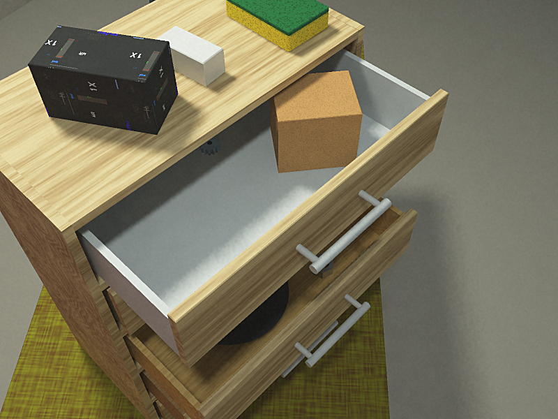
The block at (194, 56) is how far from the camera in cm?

About 66.3 centimetres.

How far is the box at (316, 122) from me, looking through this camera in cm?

About 68.3 centimetres.

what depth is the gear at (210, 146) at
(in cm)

About 76.0 centimetres.

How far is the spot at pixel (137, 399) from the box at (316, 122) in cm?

About 53.1 centimetres.

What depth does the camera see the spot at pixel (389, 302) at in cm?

About 222.6 centimetres.

